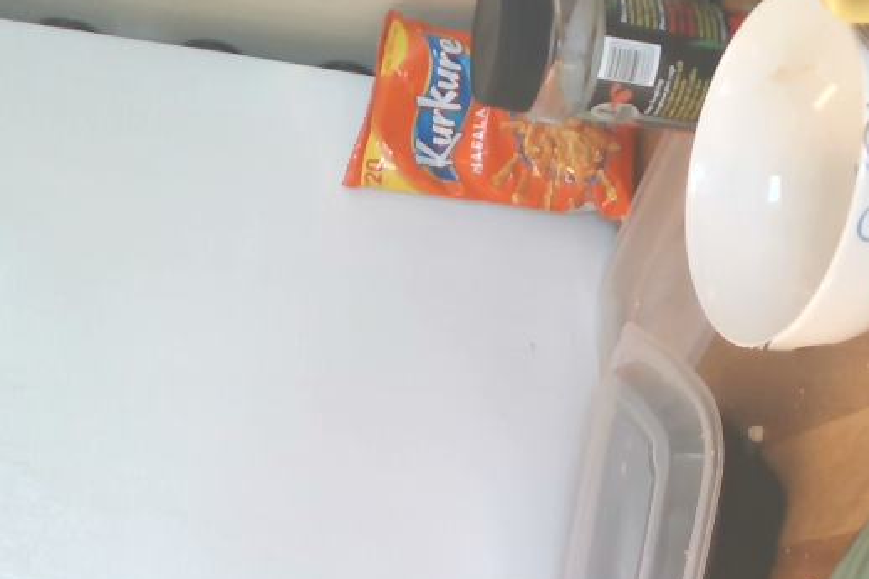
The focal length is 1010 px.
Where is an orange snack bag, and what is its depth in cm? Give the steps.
Position in the image: (430, 140)
Endpoints: (372, 99), (633, 167)
Size in pixels = √((633 − 372)² + (167 − 99)²) = 270 px
Physical size ≈ 19.1 cm
Depth = focal length × physical size / size in pixels = 1010 × 19.1 / 270 = 71.4 cm
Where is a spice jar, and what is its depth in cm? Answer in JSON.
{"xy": [567, 46], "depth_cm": 46.0}
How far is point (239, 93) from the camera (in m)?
0.72
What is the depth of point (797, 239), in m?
0.45
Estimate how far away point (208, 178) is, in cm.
68.9
